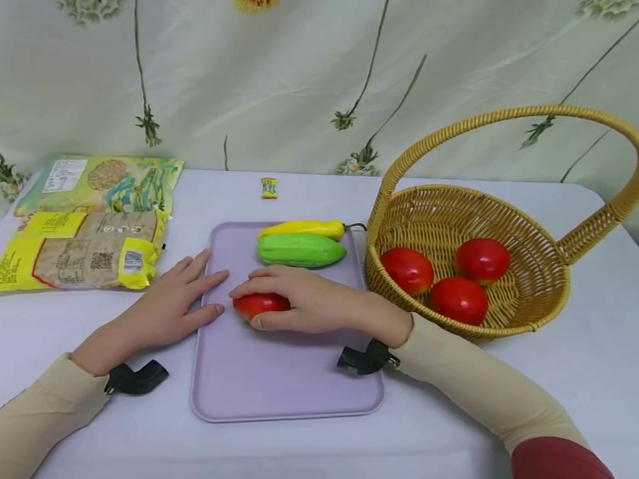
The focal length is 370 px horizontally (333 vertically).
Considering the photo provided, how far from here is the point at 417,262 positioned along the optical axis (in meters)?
0.481

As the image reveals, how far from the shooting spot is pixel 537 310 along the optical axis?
460 millimetres

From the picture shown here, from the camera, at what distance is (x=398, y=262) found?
48.3cm

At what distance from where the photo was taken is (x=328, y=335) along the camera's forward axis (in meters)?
0.449

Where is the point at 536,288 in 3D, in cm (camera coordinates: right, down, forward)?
(28.7, 7.3, 50.1)

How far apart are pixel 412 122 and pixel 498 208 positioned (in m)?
0.192

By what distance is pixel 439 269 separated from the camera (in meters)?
0.549

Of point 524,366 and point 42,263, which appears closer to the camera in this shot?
point 42,263

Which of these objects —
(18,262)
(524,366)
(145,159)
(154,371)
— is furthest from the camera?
(145,159)

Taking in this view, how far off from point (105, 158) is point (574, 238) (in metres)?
0.696

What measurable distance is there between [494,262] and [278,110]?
388mm

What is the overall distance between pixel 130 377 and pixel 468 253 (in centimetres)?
44.6

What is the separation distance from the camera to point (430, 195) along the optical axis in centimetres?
56.2

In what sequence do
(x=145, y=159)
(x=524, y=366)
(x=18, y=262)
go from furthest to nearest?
(x=145, y=159) > (x=524, y=366) > (x=18, y=262)

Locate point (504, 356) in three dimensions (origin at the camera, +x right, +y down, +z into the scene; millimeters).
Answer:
(240, 169, 488)

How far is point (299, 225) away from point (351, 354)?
22.2 centimetres

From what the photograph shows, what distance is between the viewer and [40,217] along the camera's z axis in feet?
1.600

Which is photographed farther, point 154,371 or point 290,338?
point 290,338

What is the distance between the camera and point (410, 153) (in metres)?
0.356

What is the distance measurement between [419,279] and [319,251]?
0.134 metres

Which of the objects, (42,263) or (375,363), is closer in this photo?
(375,363)

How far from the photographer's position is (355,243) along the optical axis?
557 mm

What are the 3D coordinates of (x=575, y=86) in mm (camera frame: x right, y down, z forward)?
(355, -235, 531)
